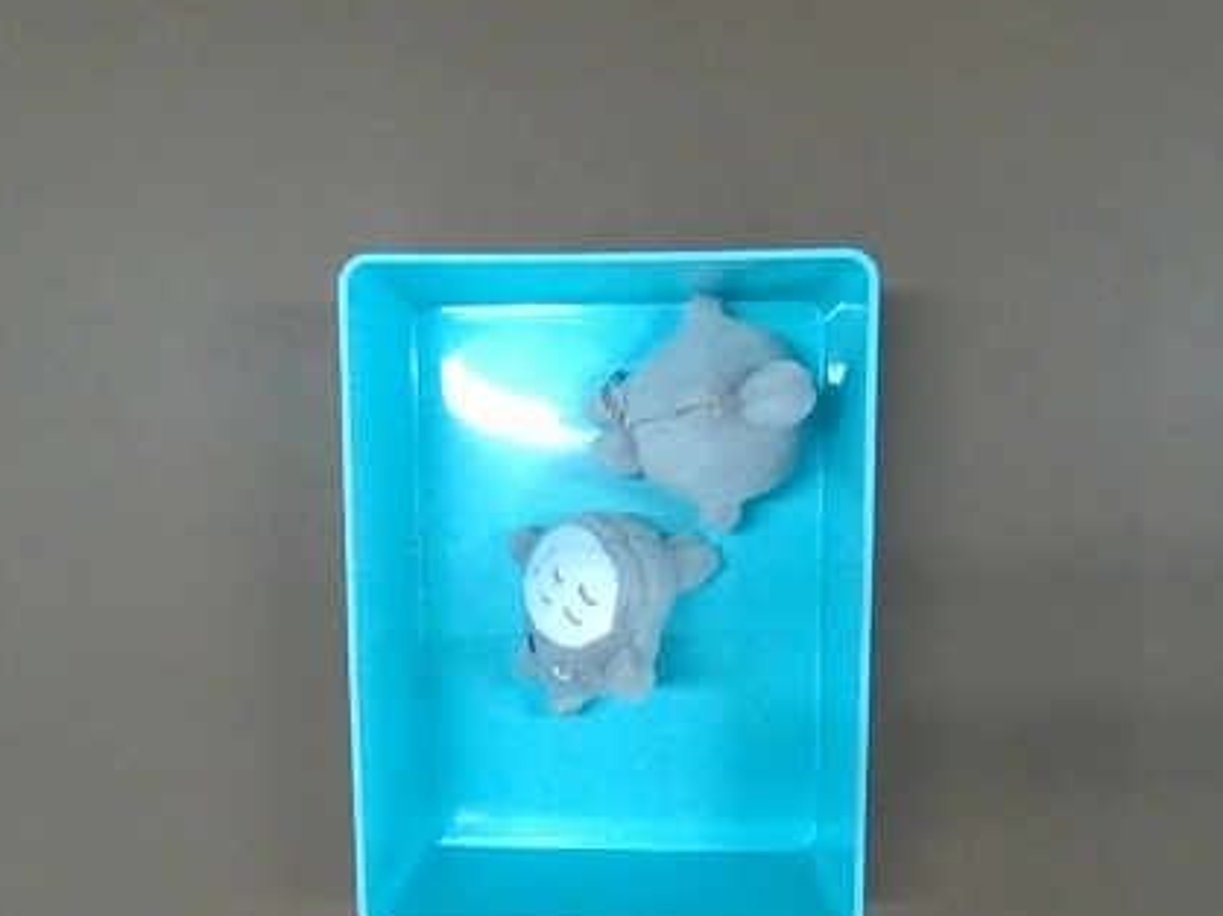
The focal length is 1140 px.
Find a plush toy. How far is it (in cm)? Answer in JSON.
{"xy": [607, 580], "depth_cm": 54.9}
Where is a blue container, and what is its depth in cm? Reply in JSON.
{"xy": [683, 815], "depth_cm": 63.9}
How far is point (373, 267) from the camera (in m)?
0.519
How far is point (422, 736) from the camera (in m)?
0.626
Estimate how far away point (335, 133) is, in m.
0.601
